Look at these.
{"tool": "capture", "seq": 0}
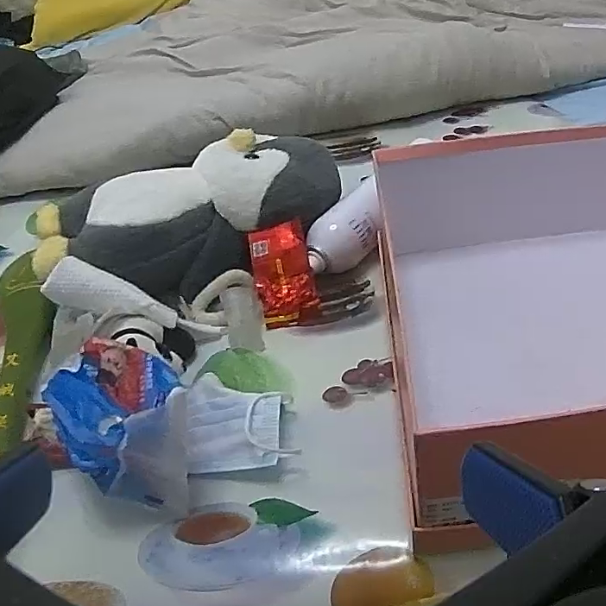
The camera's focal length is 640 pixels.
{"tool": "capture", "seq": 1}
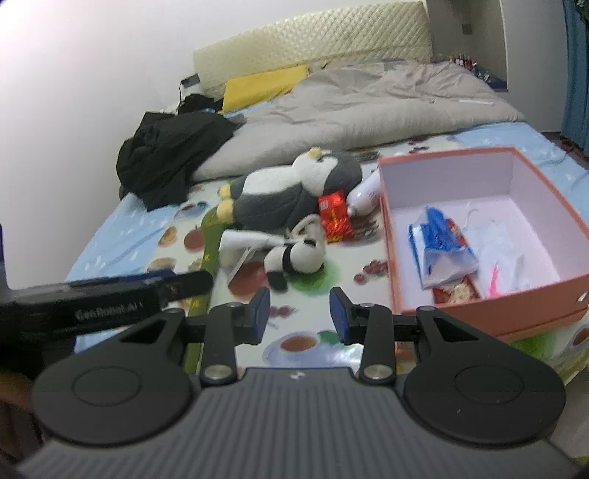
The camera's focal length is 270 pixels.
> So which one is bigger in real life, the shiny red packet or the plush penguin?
The plush penguin.
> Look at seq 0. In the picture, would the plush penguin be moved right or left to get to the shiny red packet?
Right.
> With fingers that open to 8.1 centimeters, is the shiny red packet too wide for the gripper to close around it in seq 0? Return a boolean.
False
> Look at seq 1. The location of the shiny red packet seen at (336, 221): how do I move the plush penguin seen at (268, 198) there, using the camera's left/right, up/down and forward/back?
13.3 centimeters to the right, 4.6 centimeters down, 0.4 centimeters back.
